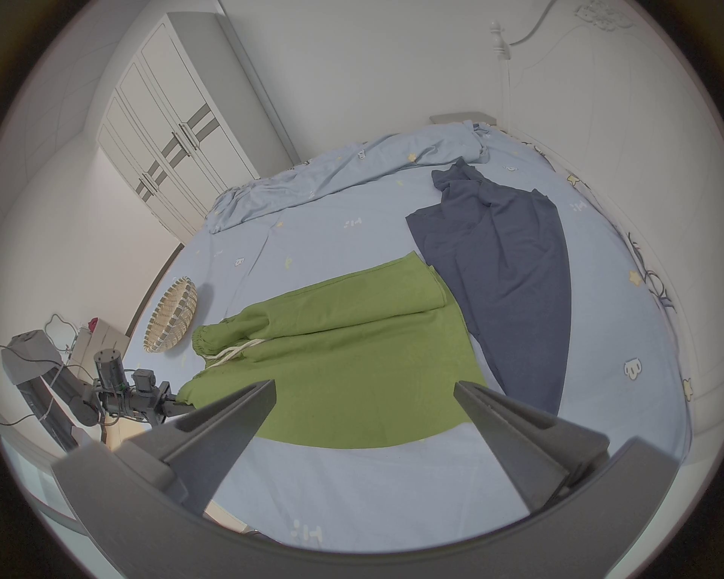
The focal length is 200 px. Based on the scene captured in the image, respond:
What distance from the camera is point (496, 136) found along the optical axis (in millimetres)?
597

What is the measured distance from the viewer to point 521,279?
26.7 centimetres

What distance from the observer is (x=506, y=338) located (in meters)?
0.225

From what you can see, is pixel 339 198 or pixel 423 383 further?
pixel 339 198

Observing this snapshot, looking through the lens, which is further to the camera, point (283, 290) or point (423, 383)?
point (283, 290)

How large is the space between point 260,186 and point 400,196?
734 mm

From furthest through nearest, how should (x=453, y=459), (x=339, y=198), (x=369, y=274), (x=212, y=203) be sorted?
(x=212, y=203), (x=339, y=198), (x=369, y=274), (x=453, y=459)

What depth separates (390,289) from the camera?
0.303 m

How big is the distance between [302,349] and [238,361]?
146mm

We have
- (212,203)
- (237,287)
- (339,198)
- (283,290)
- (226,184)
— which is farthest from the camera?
(212,203)

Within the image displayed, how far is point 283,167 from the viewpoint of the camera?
1.362 m

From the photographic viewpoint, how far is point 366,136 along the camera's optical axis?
128.2 centimetres

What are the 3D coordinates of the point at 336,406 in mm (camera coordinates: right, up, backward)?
(-36, -164, -249)

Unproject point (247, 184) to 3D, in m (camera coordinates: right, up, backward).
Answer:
(-0.733, 0.671, -1.049)

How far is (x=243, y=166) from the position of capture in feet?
3.518

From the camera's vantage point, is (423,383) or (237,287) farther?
(237,287)

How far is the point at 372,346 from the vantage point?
0.283 metres

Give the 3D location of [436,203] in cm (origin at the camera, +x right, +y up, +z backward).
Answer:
(19.1, 21.9, -45.3)

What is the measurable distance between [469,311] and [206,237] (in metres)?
1.268

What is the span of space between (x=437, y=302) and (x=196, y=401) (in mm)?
461

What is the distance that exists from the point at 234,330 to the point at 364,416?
27.6cm

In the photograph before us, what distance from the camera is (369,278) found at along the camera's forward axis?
33.8cm

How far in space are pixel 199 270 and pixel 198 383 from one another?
0.596 metres
